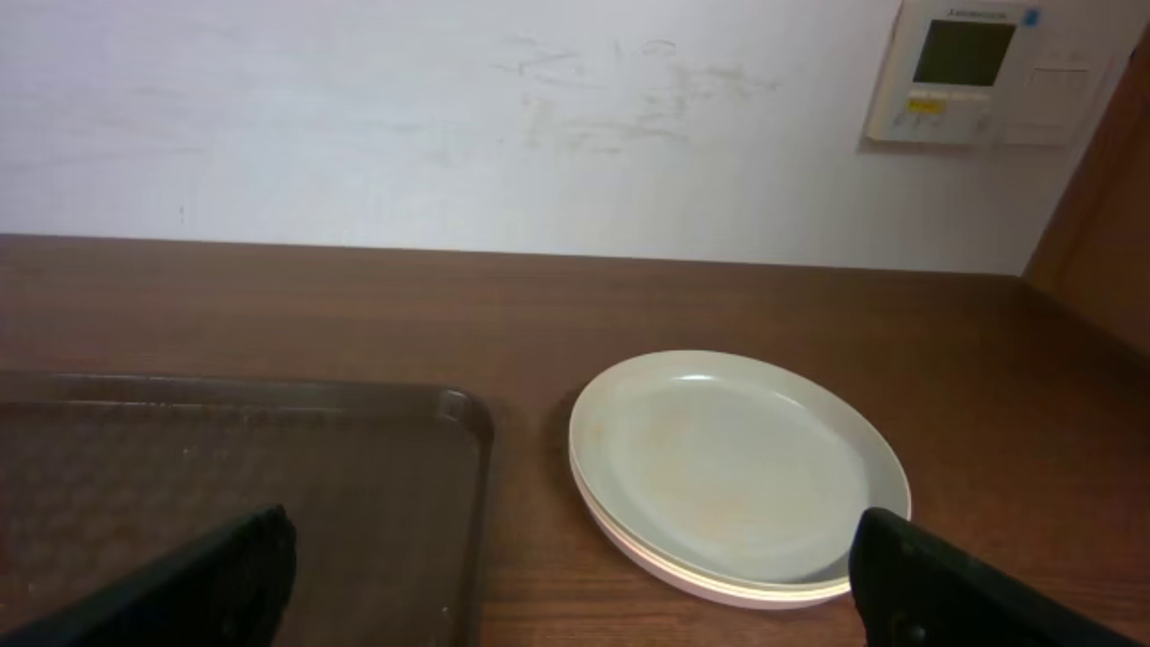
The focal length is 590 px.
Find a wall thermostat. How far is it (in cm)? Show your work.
Pixel: (981, 67)
Opposite edges: (885, 67), (1027, 73)
Size in the image = sqrt((1027 - 885)^2 + (73 - 67)^2) = 142 px
Physical size ≈ 14.1 cm
Depth = focal length * physical size / size in the image = 590 * 14.1 / 142 = 58.6 cm
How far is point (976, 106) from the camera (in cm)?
56.5
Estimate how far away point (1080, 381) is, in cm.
47.4
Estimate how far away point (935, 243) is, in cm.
64.4
